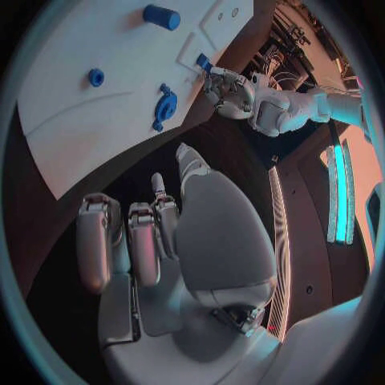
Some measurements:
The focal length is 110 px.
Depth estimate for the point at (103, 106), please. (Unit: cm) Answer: Approx. 9.4 cm.
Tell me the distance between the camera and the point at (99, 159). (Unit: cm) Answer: Approx. 14.7 cm.
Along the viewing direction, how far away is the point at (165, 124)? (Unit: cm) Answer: Approx. 28.0 cm.
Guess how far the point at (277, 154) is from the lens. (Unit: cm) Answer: Approx. 197.1 cm.
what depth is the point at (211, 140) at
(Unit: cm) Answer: Approx. 137.7 cm.
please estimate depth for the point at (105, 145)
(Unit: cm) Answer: Approx. 14.1 cm.
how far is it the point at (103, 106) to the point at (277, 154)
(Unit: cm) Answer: Approx. 294.1 cm.
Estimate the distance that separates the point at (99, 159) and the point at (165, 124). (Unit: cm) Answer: Approx. 19.3 cm.
